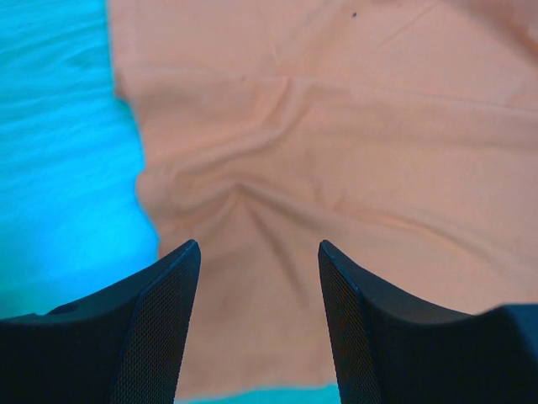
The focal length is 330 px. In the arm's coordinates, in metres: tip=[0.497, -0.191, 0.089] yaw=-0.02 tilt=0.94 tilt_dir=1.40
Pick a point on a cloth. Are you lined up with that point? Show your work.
Cloth: pixel (366, 125)
Spot straight below the gripper: (239, 240)
Offset right in the picture ≈ 0.089 m
Offset up in the picture ≈ 0.080 m
Picture right, in the arm's axes = (cos(yaw), sin(yaw)) = (cos(-0.02), sin(-0.02)) = (1.000, -0.020)
Picture up, in the arm's axes = (-sin(yaw), cos(yaw)) = (0.020, 1.000)
Move = offset right · picture right + offset up · picture up = 0.089 · (1.000, -0.020) + 0.080 · (0.020, 1.000) = (0.091, 0.078) m
New position = tip + move = (0.497, -0.191) + (0.091, 0.078) = (0.588, -0.113) m
Length of the move = √(0.091² + 0.078²) = 0.120 m
Lined up (within 0.02 m)? 0.120 ≥ 0.02, so no
